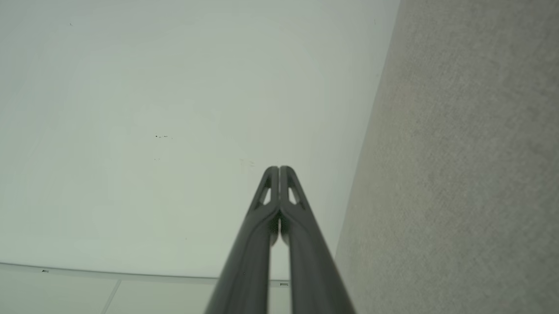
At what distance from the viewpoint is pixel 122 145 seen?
66.1 centimetres

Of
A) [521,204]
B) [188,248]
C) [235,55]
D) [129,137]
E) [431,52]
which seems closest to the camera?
[521,204]

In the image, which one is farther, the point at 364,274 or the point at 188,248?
the point at 188,248

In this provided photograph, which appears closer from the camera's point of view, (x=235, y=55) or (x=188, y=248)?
(x=235, y=55)

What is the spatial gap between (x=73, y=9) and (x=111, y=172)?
17.18 inches

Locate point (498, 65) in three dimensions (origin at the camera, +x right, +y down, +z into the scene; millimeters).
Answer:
(136, -57, 144)

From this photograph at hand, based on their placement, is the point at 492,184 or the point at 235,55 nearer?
the point at 492,184

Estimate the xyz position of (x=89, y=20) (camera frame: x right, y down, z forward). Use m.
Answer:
(-0.402, -0.290, 0.487)

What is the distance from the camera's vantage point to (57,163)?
0.702 meters

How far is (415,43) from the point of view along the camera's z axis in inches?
9.38

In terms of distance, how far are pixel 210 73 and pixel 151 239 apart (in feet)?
2.252

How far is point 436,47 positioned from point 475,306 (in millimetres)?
203

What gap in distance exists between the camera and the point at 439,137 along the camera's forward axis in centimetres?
19.8

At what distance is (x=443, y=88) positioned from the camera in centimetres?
19.5

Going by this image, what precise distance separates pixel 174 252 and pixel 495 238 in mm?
965

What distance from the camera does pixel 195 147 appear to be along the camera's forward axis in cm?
66.5

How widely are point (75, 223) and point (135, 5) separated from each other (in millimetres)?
817

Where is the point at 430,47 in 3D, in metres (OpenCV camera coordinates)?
(0.136, -0.099, 0.212)

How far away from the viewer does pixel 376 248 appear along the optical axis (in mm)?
320

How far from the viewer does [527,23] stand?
125 millimetres

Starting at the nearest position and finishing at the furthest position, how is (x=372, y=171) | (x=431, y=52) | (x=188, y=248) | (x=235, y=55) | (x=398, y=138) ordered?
(x=431, y=52), (x=398, y=138), (x=372, y=171), (x=235, y=55), (x=188, y=248)

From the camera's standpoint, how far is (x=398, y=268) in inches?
10.20

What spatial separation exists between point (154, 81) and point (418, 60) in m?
0.552
